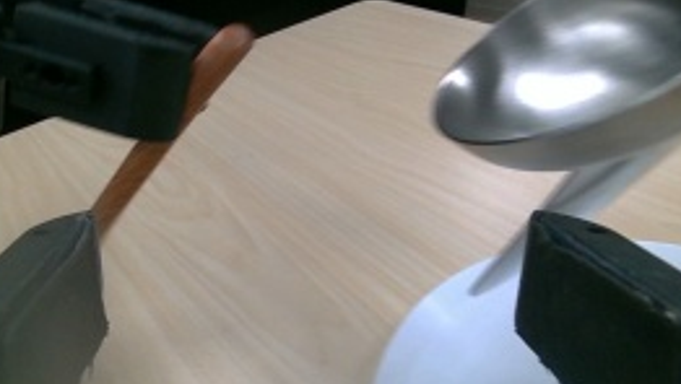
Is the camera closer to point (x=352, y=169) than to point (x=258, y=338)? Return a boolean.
false
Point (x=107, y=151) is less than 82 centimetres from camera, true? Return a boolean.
true
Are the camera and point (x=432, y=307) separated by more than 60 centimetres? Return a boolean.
false
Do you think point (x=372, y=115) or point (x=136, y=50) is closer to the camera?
point (x=136, y=50)
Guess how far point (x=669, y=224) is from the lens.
30.4 centimetres
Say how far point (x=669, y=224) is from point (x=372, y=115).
20.2 centimetres
